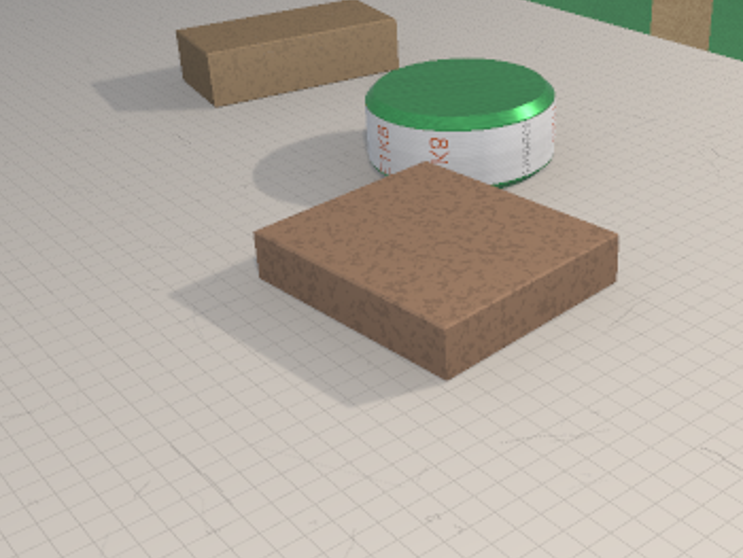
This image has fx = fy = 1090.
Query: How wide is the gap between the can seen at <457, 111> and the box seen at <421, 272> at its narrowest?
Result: 9 millimetres
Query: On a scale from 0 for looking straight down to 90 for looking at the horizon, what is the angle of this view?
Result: 61°
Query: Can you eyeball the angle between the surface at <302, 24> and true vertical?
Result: 89°
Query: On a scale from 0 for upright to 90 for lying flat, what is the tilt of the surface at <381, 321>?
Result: 0°
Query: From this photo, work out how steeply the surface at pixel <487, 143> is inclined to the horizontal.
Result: 90°
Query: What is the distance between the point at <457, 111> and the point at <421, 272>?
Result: 115 millimetres
